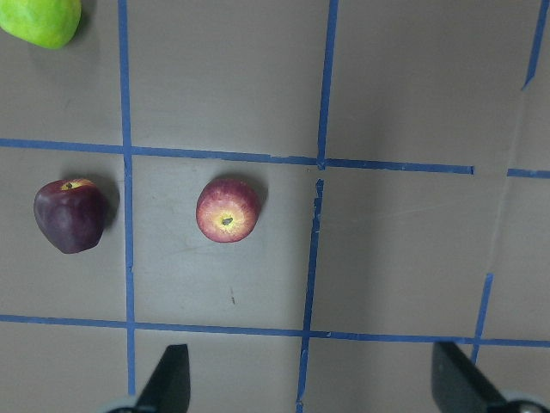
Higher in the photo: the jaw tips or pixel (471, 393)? the jaw tips
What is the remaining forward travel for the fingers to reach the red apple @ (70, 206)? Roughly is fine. 11 inches
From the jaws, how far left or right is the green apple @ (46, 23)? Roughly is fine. left by 10 inches
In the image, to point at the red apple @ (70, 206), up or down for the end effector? up
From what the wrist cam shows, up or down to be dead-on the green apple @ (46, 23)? up
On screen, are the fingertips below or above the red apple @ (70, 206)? below
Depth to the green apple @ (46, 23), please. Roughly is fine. 16 inches
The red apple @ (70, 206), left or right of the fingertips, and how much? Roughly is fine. left by 10 inches
